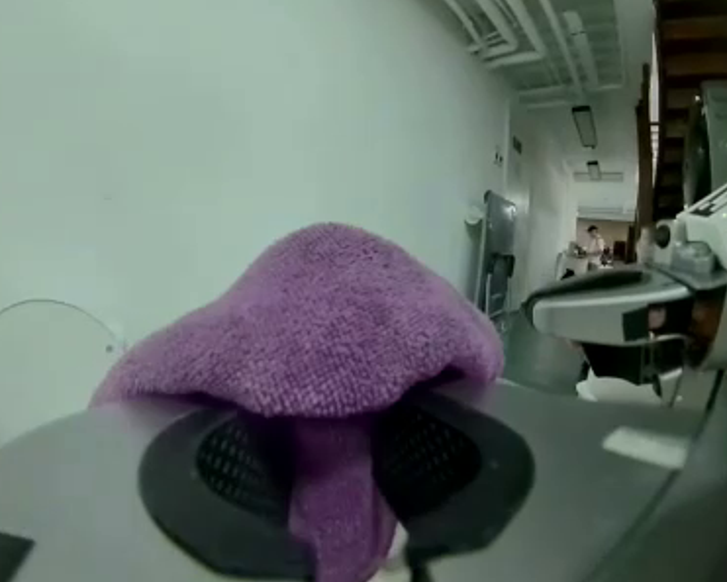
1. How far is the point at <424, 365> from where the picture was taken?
That's 7.7 centimetres.
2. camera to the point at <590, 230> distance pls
Close to 495.9 centimetres.
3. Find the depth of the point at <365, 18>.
Approximately 102.3 centimetres.
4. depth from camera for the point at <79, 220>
That's 57.4 centimetres.
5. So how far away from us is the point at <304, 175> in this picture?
It's 104.7 centimetres away.
